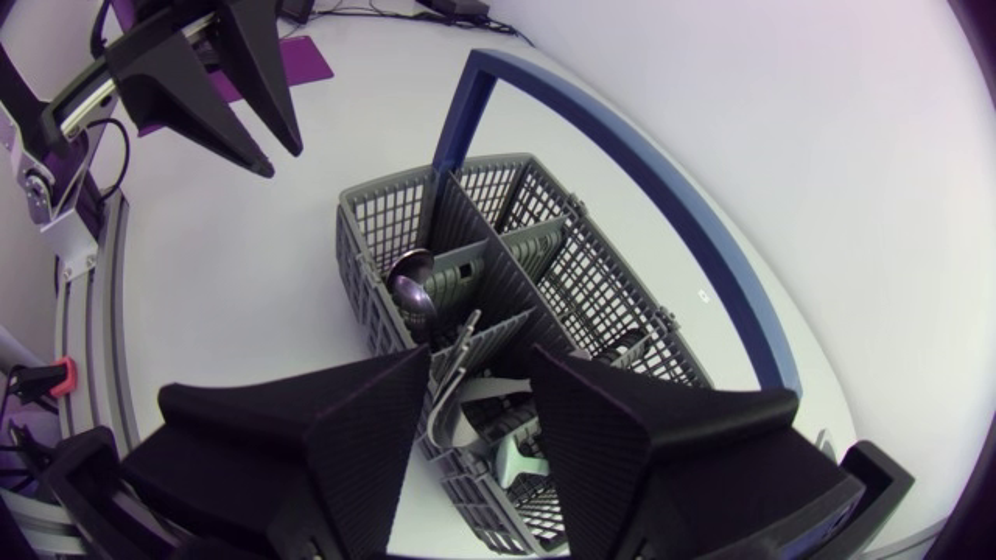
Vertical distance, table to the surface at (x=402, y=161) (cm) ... 0.0
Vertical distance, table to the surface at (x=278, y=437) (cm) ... 22.2
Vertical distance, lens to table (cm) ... 26.7
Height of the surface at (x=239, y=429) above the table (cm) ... 22.1
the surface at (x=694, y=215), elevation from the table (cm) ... 21.7
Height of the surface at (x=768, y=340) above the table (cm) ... 21.1
